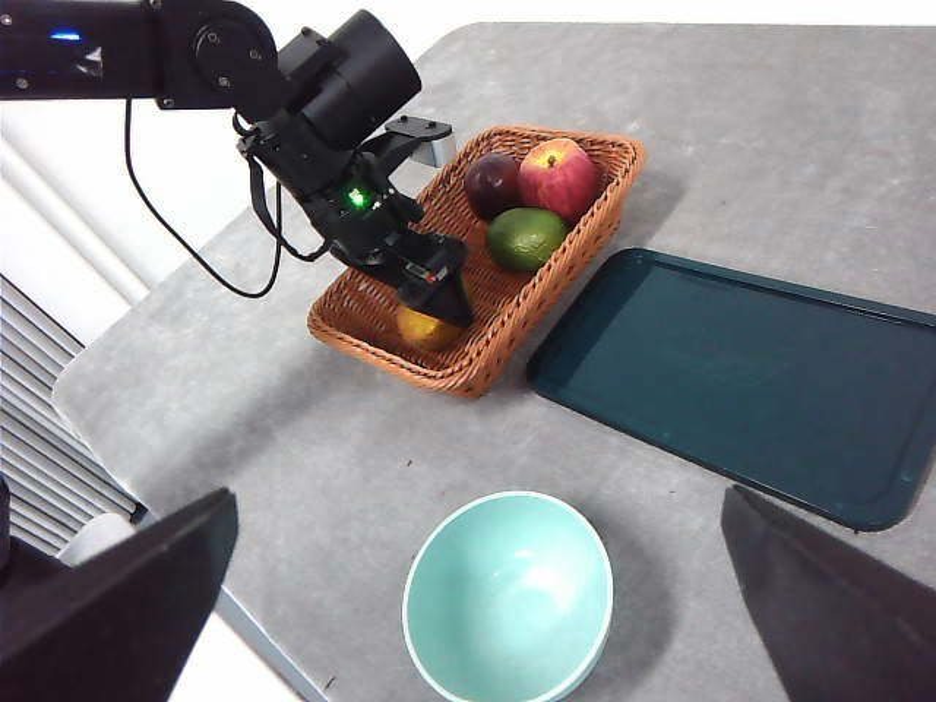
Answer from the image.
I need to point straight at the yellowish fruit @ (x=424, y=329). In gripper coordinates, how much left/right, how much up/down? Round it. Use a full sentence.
To line the gripper up with the yellowish fruit @ (x=424, y=329) in its own frame, it should move 4 cm left and 11 cm down.
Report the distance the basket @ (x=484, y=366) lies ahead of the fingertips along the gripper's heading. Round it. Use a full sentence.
Measured along the approach axis, the fingertips are short of the basket @ (x=484, y=366) by 35 cm.
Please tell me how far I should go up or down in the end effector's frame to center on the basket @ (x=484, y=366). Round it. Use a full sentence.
For the arm to point straight at the basket @ (x=484, y=366), its up/down shift in the tool frame is 12 cm down.
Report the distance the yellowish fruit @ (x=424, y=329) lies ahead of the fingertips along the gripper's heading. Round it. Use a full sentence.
To be level with the yellowish fruit @ (x=424, y=329), the gripper must still advance 40 cm.
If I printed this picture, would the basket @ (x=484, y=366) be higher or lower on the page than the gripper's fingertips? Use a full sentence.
The basket @ (x=484, y=366) is higher in the picture.
